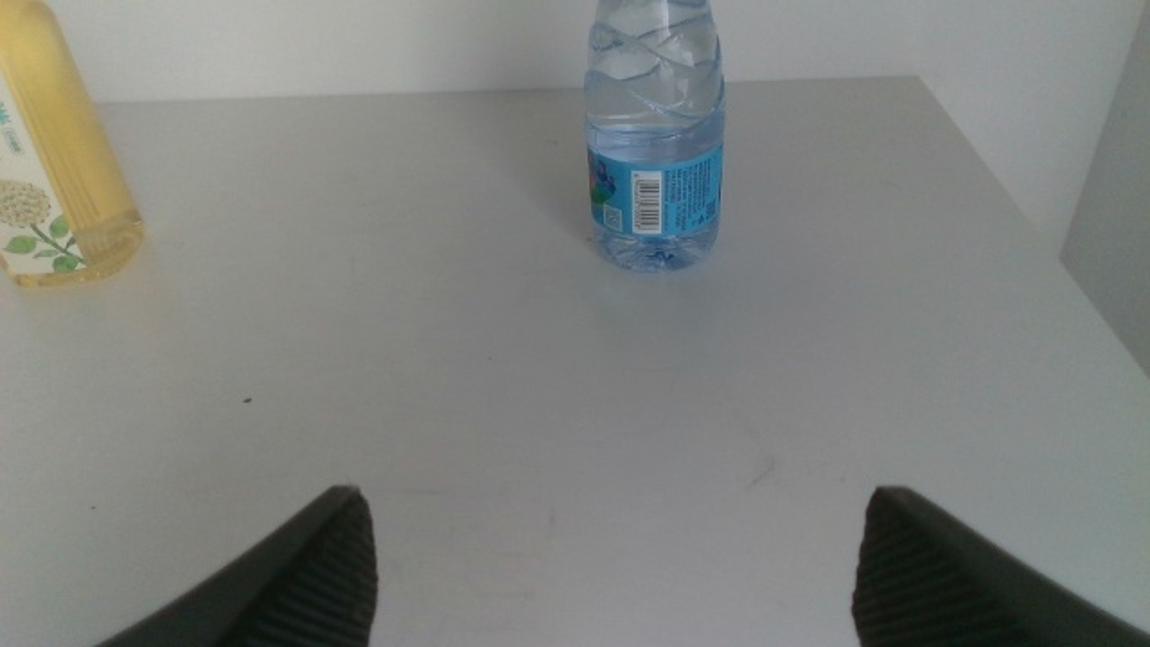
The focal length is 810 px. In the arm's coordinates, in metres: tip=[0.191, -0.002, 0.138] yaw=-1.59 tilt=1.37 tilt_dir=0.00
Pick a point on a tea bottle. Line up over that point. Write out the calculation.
Tea bottle: pixel (53, 162)
Going straight down, the gripper lands: below the image
Offset right in the image ≈ -0.264 m
Offset up in the image ≈ 0.293 m
Image right, in the arm's axes = (cos(yaw), sin(yaw)) = (cos(-1.59), sin(-1.59)) = (-0.019, -1.000)
Image up, in the arm's axes = (-sin(yaw), cos(yaw)) = (1.000, -0.019)
Move = offset right × image right + offset up × image up = -0.264 × (-0.019, -1.000) + 0.293 × (1.000, -0.019) = (0.298, 0.258) m
New position = tip + move = (0.191, -0.002) + (0.298, 0.258) = (0.489, 0.256) m
Length of the move = √(0.298² + 0.258²) = 0.394 m
Lined up before moving (within 0.02 m)? 0.394 ≥ 0.02, so no
